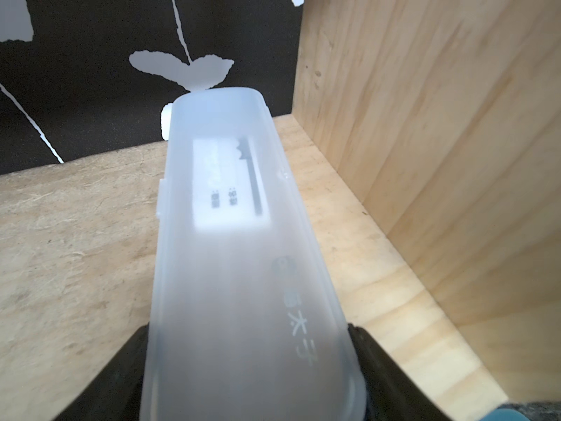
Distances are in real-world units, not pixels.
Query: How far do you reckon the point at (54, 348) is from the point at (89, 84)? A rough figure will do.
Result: 27 cm.
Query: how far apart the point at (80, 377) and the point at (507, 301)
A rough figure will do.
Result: 16 cm.
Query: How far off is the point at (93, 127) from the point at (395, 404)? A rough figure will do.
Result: 37 cm.
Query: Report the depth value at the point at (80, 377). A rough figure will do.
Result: 9 cm.
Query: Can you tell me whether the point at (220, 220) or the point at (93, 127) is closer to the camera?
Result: The point at (220, 220).
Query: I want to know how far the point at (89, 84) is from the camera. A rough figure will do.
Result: 25 cm.
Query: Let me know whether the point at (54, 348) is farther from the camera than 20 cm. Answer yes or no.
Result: No.
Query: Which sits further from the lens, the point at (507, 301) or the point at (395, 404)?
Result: The point at (507, 301).
